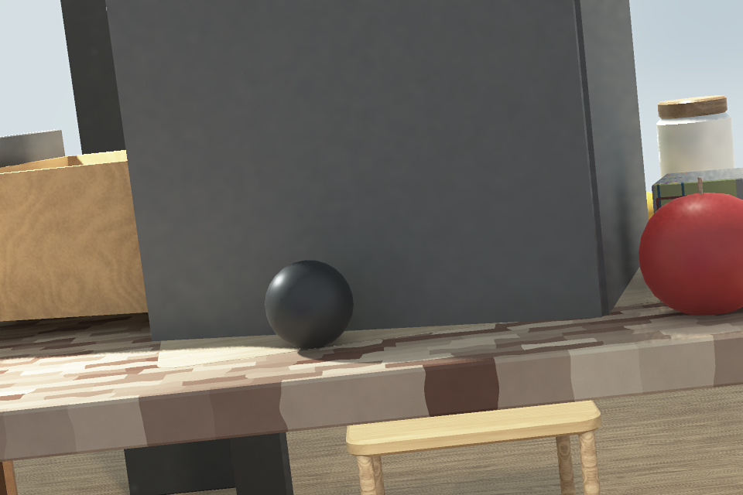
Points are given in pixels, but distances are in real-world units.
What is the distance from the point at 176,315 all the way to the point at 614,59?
369mm

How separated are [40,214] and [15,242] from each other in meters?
0.032

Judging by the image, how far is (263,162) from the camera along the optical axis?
2.936 ft

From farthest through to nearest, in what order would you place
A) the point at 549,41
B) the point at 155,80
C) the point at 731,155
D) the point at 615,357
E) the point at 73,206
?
the point at 731,155 > the point at 73,206 > the point at 155,80 > the point at 549,41 > the point at 615,357

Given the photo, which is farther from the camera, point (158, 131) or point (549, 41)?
point (158, 131)

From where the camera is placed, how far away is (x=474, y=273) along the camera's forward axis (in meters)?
0.863

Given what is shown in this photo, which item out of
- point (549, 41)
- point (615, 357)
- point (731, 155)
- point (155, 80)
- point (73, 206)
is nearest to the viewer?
point (615, 357)

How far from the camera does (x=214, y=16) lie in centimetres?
88.9

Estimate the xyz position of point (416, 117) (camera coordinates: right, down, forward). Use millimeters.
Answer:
(29, -85, 858)

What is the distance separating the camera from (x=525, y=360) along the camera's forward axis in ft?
2.474

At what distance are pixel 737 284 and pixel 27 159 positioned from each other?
66.9 cm

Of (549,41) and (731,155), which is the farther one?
(731,155)

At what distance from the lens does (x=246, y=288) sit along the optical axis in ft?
2.996

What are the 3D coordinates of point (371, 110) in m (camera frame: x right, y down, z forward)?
(0.000, -0.090, 0.867)

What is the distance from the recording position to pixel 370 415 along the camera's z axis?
76.1 cm

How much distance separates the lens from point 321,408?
2.496 ft

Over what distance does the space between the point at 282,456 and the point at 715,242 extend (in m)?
2.328

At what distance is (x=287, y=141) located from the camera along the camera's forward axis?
88.8cm

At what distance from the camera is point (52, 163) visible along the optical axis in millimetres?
1205

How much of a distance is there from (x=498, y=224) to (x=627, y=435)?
296.6 cm

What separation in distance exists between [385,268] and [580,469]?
2670mm

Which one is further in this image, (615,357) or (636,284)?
(636,284)

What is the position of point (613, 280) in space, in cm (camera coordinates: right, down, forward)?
(16.1, 2.2, 87.8)
